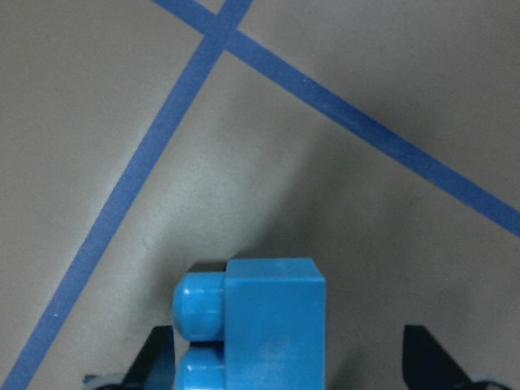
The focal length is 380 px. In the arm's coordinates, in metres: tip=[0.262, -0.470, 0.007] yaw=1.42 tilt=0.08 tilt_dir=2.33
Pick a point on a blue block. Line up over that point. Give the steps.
Blue block: at (264, 304)
Where the gripper would land: (291, 331)
Error right in the image ≈ -0.012 m
Error up in the image ≈ 0.019 m
Image right, in the arm's axes = (cos(yaw), sin(yaw)) = (cos(1.42), sin(1.42)) = (0.150, 0.989)
Image up, in the arm's axes = (-sin(yaw), cos(yaw)) = (-0.989, 0.150)
Move = error right · image right + error up · image up = -0.012 · (0.150, 0.989) + 0.019 · (-0.989, 0.150) = (-0.021, -0.009) m
Target = tip + move = (0.262, -0.470) + (-0.021, -0.009) = (0.241, -0.479) m
Length of the move = √((-0.021)² + (-0.009)²) = 0.023 m
Lined up before the move (within 0.02 m)? 0.023 ≥ 0.02, so no
